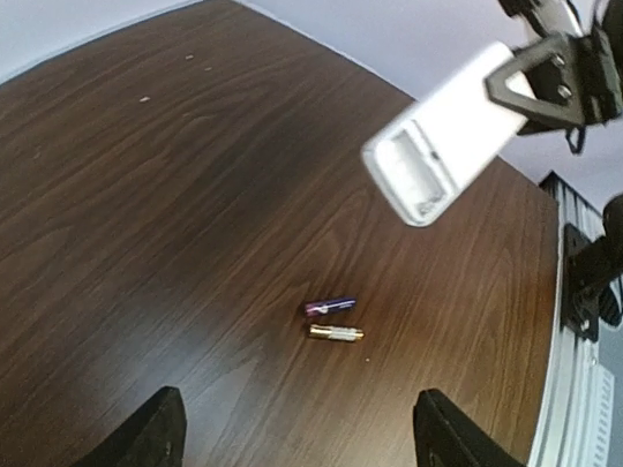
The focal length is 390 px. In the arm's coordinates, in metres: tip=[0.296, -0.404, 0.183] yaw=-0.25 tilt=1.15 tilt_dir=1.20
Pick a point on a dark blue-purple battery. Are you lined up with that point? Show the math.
Dark blue-purple battery: at (336, 304)
Going straight down, the gripper lands at: (228, 453)
Offset right in the image ≈ 0.076 m
Offset up in the image ≈ 0.122 m
Image right, in the arm's axes = (cos(yaw), sin(yaw)) = (cos(-0.25), sin(-0.25)) = (0.969, -0.247)
Image up, in the arm's axes = (-sin(yaw), cos(yaw)) = (0.247, 0.969)
Move = offset right × image right + offset up × image up = 0.076 × (0.969, -0.247) + 0.122 × (0.247, 0.969) = (0.104, 0.099) m
Goal = tip + move = (0.296, -0.404) + (0.104, 0.099) = (0.400, -0.305) m
Length of the move = √(0.104² + 0.099²) = 0.144 m
Lined up (within 0.02 m)? 0.144 ≥ 0.02, so no
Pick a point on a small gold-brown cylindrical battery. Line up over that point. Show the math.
Small gold-brown cylindrical battery: at (317, 331)
Going straight down, the gripper lands at: (228, 453)
Offset right in the image ≈ 0.061 m
Offset up in the image ≈ 0.097 m
Image right, in the arm's axes = (cos(yaw), sin(yaw)) = (cos(-0.25), sin(-0.25)) = (0.969, -0.247)
Image up, in the arm's axes = (-sin(yaw), cos(yaw)) = (0.247, 0.969)
Move = offset right × image right + offset up × image up = 0.061 × (0.969, -0.247) + 0.097 × (0.247, 0.969) = (0.083, 0.079) m
Goal = tip + move = (0.296, -0.404) + (0.083, 0.079) = (0.379, -0.325) m
Length of the move = √(0.083² + 0.079²) = 0.115 m
Lined up before the move (within 0.02 m)? 0.115 ≥ 0.02, so no
